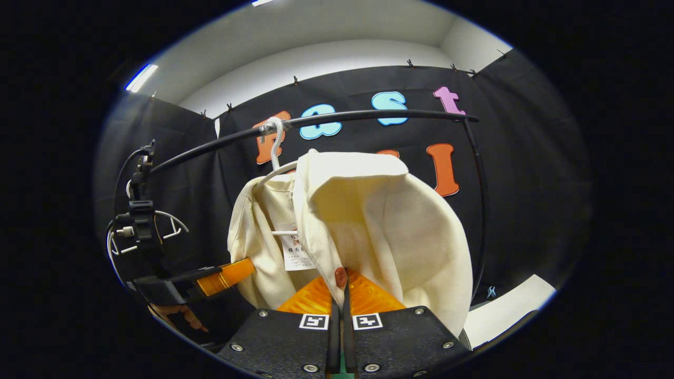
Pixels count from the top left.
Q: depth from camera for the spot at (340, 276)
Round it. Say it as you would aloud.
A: Five inches.
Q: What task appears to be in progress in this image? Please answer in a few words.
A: Handling a garment on a hanger
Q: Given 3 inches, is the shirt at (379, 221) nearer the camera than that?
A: No.
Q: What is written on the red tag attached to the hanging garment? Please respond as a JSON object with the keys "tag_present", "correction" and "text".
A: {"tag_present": true, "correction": "The tag is white, not red.", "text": null}
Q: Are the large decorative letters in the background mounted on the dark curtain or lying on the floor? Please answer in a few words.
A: Mounted on the dark curtain
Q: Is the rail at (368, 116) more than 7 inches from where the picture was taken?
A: Yes.
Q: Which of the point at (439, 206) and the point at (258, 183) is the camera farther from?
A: The point at (258, 183).
